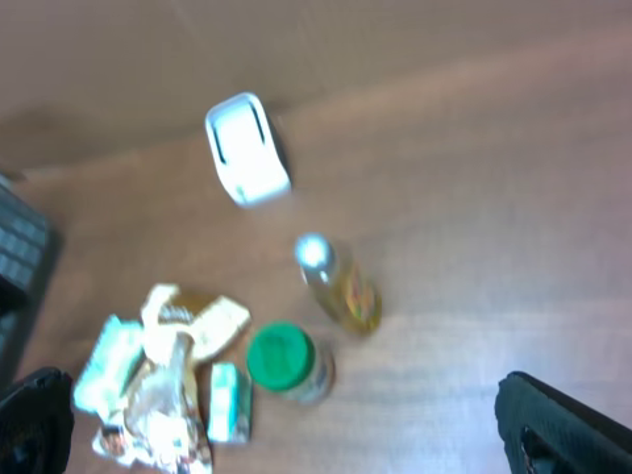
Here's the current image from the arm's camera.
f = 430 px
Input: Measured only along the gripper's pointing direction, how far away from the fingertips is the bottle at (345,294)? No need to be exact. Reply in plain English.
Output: It's 26 cm.
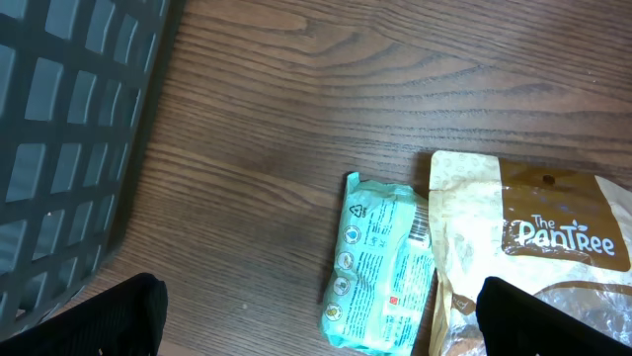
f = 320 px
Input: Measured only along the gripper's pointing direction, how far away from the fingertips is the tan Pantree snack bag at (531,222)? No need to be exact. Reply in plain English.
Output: It's 9 cm.
